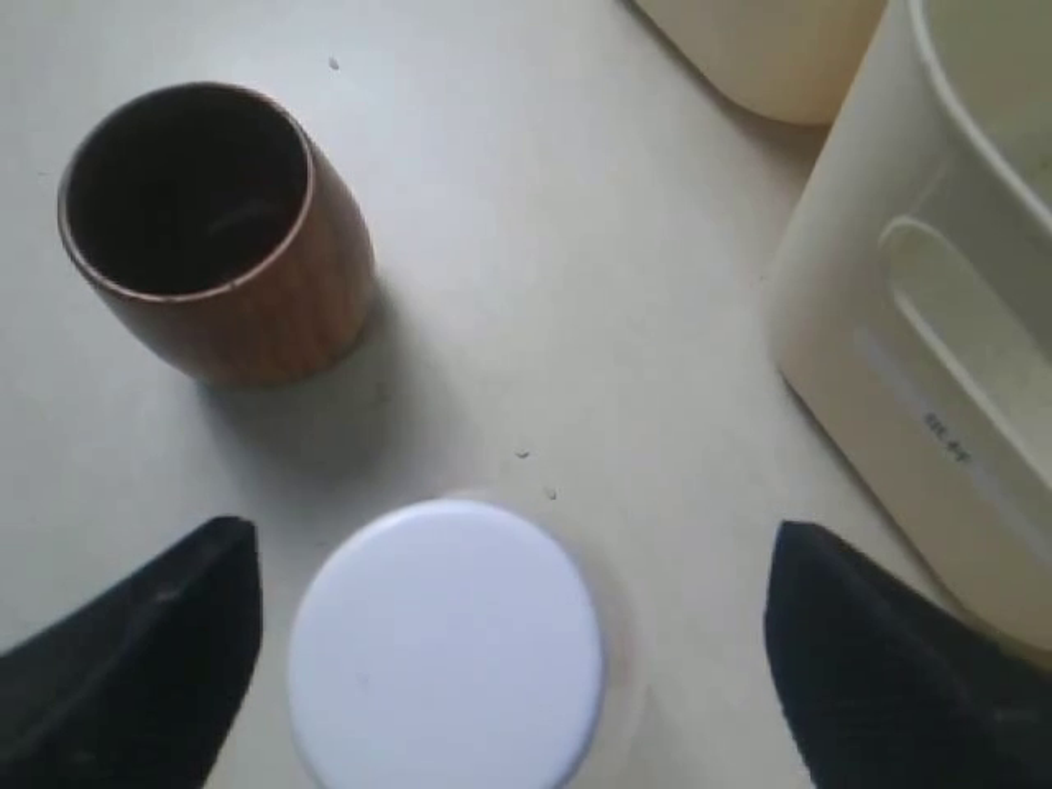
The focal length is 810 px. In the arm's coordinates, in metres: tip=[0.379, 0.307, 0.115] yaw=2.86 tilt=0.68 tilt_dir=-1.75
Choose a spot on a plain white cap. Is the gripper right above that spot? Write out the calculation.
Plain white cap: at (444, 645)
Spot straight below the gripper: (520, 575)
Gap right in the picture ≈ -0.008 m
Gap up in the picture ≈ -0.010 m
Picture right, in the arm's axes = (cos(yaw), sin(yaw)) = (cos(2.86), sin(2.86)) = (-0.961, 0.278)
Picture up, in the arm's axes = (-sin(yaw), cos(yaw)) = (-0.278, -0.961)
Move = gap right × picture right + gap up × picture up = -0.008 × (-0.961, 0.278) + (-0.010) × (-0.278, -0.961) = (0.010, 0.007) m
New position = tip + move = (0.379, 0.307) + (0.010, 0.007) = (0.389, 0.314) m
Length of the move = √(0.010² + 0.007²) = 0.012 m
Lined up (within 0.02 m)? 0.012 < 0.02, so yes
